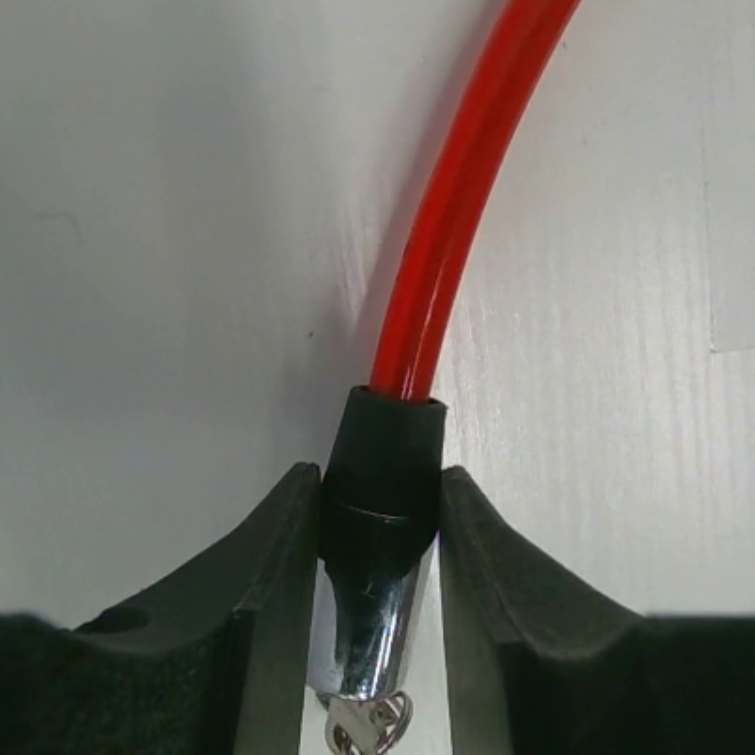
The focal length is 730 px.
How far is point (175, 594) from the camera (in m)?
0.083
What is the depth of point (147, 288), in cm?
15.0
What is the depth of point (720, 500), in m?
0.179
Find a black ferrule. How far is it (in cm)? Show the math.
Position in the image: (380, 498)
Endpoints: (375, 575), (387, 399)
Apparent span = √((387 - 375)² + (575 - 399)²) = 176 px
Actual span ≈ 3.4 cm
Distance = focal length · actual span / apparent span = 730 · 3.4 / 176 = 14.1 cm
